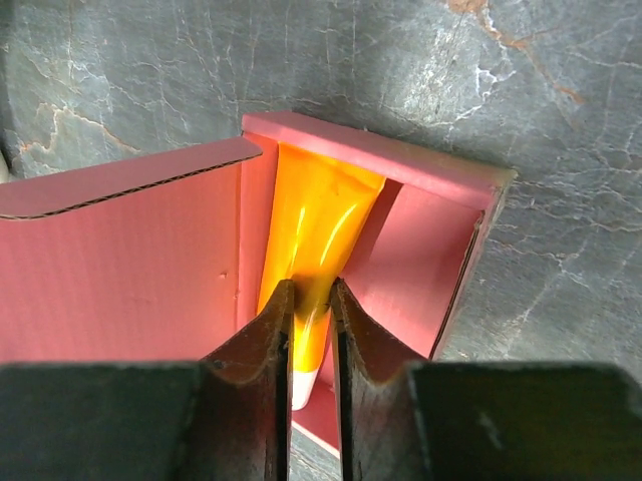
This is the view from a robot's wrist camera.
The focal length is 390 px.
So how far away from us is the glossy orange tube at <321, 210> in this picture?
126 mm.
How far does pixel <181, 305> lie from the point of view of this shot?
131 mm.
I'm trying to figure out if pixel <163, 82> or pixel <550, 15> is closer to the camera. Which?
Pixel <550, 15>.
